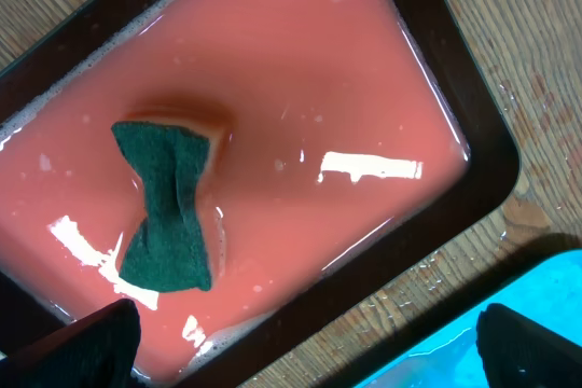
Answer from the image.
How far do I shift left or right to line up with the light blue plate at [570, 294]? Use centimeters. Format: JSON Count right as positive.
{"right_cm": 20.0}
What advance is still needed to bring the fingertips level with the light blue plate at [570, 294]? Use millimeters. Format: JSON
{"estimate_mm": 133}
